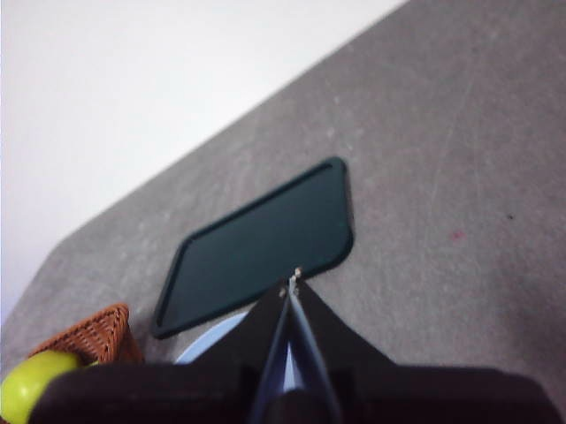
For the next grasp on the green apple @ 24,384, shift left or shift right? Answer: left
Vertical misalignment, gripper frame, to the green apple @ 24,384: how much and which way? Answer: down 23.8 cm
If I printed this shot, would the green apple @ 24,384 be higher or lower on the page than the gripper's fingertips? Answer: lower
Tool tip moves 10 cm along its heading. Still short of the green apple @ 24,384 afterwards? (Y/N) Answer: Y
